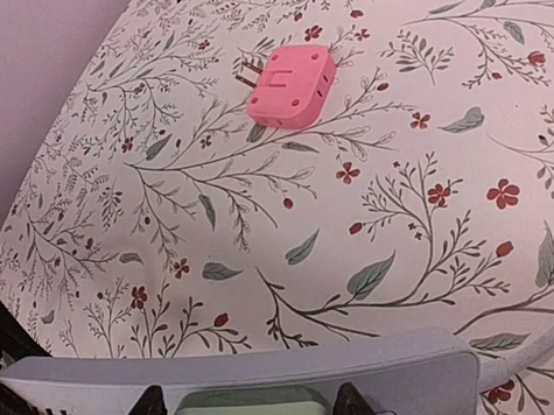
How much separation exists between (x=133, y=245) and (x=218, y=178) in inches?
3.67

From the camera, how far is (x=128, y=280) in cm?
29.8

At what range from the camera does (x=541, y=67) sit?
0.636 ft

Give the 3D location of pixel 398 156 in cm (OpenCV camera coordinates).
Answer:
(7.1, -2.9, 22.4)

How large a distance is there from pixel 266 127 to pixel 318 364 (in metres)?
0.20

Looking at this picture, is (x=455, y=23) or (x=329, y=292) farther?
(x=455, y=23)

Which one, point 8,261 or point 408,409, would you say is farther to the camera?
point 8,261

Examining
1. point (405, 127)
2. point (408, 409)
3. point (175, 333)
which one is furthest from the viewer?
point (175, 333)

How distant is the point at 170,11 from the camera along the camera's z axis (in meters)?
0.45

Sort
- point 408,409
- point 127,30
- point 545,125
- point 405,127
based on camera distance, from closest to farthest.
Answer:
point 408,409 < point 545,125 < point 405,127 < point 127,30

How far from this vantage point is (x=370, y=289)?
20.4 centimetres

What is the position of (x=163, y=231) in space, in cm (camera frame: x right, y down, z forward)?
(-8.7, 1.9, 29.8)

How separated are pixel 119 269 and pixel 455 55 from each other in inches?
11.77

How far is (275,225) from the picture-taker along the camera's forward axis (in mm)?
249

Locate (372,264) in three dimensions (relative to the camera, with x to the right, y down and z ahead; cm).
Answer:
(5.1, 3.0, 20.9)

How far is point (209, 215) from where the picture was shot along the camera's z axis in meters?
0.28

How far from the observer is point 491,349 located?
0.16 m

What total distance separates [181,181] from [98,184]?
123 mm

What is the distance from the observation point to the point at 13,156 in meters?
0.51

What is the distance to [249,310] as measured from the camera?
23.5 centimetres

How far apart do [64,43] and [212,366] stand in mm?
599

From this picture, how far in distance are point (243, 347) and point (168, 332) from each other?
2.49 inches

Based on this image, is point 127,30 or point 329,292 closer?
point 329,292
